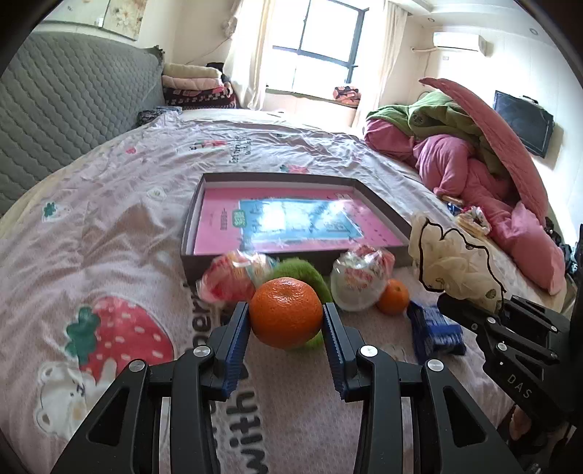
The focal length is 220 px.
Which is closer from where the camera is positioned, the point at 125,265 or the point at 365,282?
the point at 365,282

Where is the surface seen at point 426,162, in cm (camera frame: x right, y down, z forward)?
(50.3, -31.8, 66.2)

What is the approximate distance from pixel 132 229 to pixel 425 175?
86.0cm

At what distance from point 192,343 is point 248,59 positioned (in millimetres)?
2830

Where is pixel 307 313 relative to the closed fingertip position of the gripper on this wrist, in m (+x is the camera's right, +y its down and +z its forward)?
(0.010, -0.004, -0.025)

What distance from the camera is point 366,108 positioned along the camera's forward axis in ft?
8.034

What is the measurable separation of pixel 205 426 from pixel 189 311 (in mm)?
146

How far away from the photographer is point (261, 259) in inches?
7.16

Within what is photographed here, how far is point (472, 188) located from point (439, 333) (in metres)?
0.625

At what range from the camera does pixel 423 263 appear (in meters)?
0.129

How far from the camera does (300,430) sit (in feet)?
0.388

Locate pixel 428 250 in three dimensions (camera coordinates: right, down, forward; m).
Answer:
(0.092, 0.000, 0.127)

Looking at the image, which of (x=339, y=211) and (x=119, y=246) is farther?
(x=339, y=211)

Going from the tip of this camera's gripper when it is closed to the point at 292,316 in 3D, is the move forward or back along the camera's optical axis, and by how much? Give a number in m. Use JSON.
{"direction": "back", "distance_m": 0.028}

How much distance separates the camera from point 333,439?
11.3cm

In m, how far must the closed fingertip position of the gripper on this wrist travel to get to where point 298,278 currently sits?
0.044

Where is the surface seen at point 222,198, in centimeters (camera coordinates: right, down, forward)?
(-10.7, -8.5, 35.1)

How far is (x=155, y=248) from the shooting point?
238 mm

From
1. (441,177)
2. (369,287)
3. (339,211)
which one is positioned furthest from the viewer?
(441,177)

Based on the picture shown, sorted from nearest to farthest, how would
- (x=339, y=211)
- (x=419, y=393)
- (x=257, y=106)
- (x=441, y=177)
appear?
(x=419, y=393) < (x=339, y=211) < (x=441, y=177) < (x=257, y=106)

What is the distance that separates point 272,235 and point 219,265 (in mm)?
129

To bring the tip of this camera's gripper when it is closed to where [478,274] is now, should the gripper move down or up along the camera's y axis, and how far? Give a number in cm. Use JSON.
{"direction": "up", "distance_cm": 1.9}

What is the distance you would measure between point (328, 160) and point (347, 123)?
271.6 centimetres

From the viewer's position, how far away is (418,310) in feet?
0.638

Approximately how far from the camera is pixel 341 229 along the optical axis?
0.320m

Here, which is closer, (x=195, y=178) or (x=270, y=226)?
(x=270, y=226)

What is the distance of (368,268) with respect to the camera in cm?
18.6
